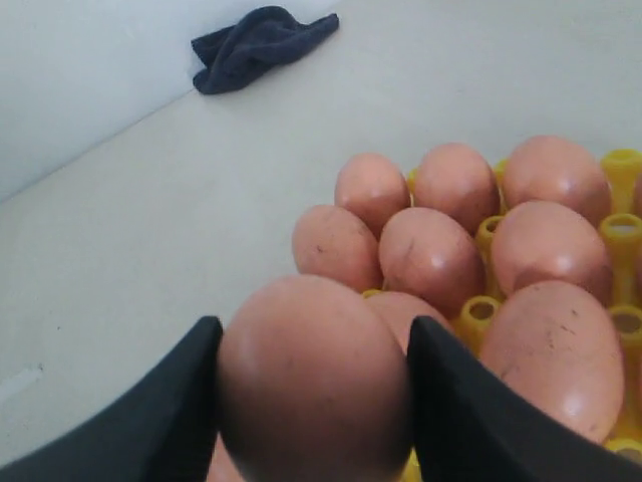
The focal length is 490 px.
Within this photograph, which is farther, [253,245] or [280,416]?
[253,245]

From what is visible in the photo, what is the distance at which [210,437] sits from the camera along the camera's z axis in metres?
0.103

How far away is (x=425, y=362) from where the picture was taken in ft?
0.338

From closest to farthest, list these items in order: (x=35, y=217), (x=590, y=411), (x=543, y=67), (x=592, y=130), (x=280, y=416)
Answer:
(x=280, y=416), (x=590, y=411), (x=592, y=130), (x=543, y=67), (x=35, y=217)

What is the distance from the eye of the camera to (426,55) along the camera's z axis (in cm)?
50.2

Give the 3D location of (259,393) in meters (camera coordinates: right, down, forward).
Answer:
(-0.011, 0.032, 0.091)

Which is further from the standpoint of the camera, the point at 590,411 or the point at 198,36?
the point at 198,36

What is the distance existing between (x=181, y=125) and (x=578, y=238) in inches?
20.97

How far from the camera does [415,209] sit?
0.224 metres

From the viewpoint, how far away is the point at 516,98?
1.257 feet

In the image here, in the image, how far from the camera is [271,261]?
347 millimetres

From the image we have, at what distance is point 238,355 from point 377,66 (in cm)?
47.8

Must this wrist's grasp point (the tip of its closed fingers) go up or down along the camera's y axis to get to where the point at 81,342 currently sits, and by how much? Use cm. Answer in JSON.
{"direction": "down", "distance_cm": 5.8}

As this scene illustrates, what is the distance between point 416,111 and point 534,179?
0.222m

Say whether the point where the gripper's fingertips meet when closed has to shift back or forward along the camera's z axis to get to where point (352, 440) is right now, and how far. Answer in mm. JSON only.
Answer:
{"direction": "back", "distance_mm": 31}

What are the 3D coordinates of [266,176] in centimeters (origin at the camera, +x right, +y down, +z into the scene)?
(-4.7, -3.8, 44.2)

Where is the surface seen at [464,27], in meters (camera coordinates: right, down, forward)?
(0.151, -0.199, 0.517)

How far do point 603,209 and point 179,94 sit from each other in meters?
0.606

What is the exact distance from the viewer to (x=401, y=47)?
54.1 centimetres

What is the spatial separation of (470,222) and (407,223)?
0.040 metres

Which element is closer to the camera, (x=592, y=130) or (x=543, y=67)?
(x=592, y=130)

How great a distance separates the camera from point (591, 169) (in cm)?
21.5

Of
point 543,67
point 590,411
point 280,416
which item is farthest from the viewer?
point 543,67

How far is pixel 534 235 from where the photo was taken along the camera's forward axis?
187 mm

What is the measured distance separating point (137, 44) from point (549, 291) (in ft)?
2.057

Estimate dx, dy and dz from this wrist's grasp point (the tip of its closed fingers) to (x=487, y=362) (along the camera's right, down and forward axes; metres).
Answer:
(0.055, 0.015, 0.042)

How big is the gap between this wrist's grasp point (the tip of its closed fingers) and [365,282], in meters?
0.114
